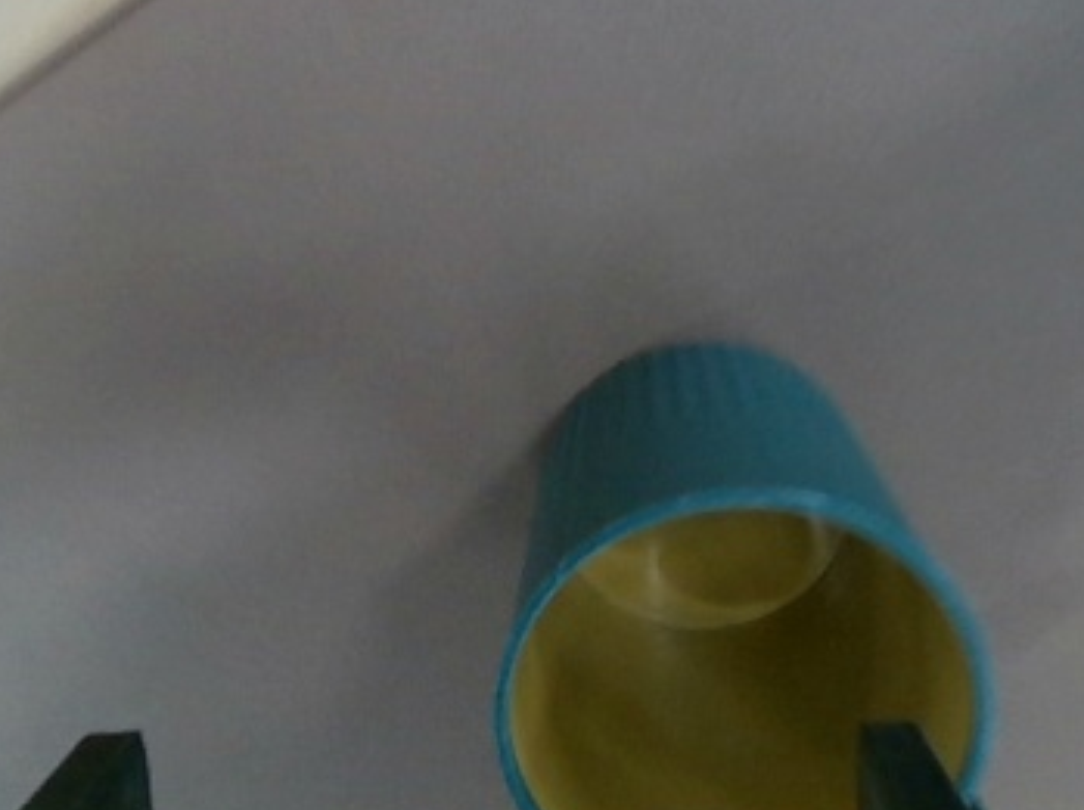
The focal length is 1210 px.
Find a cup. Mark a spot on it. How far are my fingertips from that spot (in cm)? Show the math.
Where the fingertips would meet: at (506, 749), depth: about 16.4 cm
Cup: at (734, 600), depth: about 27.6 cm
Ahead = object depth - fingertip depth = 27.6 - 16.4 = 11.2 cm
Right of the fingertips: about 4.5 cm
Down from the fingertips: about 0.7 cm
Total distance = sqrt(ahead^2 + right^2 + down^2) = sqrt(11.2^2 + 4.5^2 + 0.7^2) = 12.1 cm
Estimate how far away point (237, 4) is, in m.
0.260
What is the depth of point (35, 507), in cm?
28.8
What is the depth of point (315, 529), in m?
0.286
